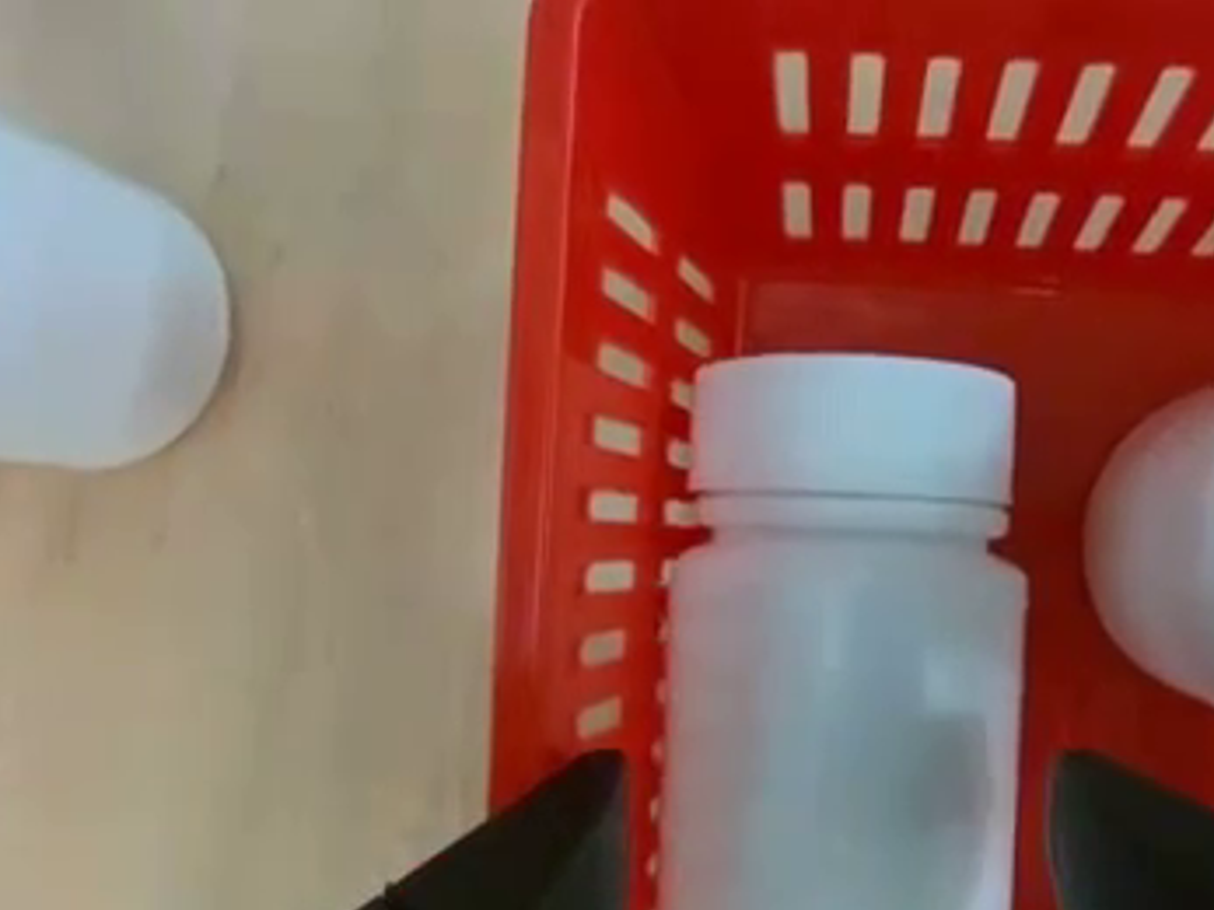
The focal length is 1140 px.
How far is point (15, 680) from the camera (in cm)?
16.1
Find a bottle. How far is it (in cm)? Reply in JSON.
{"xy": [844, 600], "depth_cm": 11.3}
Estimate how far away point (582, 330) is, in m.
0.10
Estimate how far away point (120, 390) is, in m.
0.14
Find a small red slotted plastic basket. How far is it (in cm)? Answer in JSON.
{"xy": [1093, 190], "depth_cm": 12.6}
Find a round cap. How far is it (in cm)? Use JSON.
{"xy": [820, 425], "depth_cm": 11.2}
